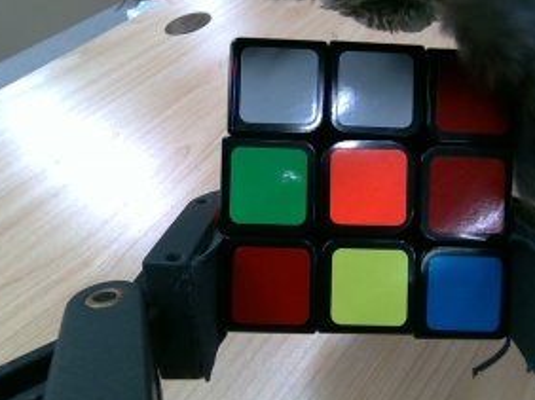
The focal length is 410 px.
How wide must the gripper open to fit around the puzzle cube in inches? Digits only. 2.3
